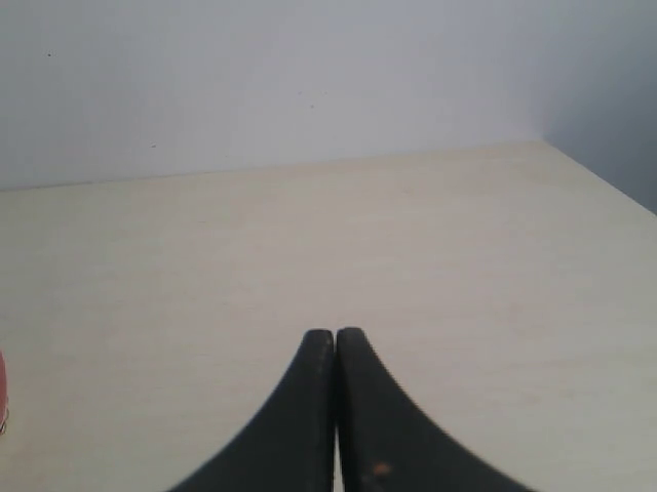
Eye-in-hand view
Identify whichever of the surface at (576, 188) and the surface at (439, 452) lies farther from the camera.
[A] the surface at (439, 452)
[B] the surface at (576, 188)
B
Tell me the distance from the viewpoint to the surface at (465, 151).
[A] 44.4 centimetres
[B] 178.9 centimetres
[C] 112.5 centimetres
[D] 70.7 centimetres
D
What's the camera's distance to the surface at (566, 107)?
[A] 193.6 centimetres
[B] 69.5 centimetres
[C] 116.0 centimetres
B
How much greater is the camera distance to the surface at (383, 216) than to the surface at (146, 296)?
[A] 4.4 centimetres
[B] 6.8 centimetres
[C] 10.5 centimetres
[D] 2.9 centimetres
C
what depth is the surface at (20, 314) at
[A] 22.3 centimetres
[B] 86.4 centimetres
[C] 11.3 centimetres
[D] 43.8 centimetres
D
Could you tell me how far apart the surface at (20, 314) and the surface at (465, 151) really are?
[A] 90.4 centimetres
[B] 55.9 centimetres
B
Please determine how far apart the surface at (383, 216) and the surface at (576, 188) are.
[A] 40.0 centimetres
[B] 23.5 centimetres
B
